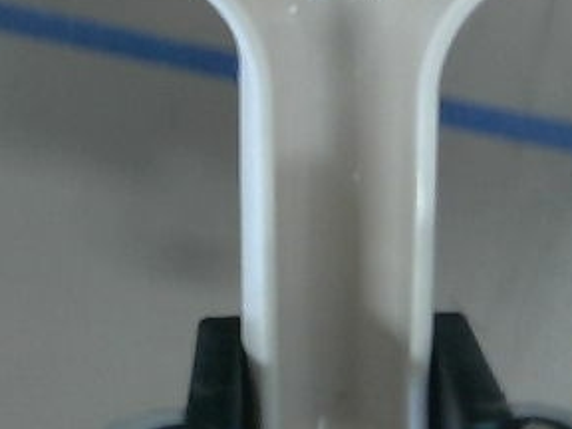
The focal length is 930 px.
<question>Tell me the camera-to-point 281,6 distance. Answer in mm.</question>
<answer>about 144 mm</answer>
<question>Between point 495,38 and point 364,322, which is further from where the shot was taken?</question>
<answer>point 495,38</answer>
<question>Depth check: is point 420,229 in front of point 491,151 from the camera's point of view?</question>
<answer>yes</answer>
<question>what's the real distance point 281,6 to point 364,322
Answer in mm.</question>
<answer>about 53 mm</answer>
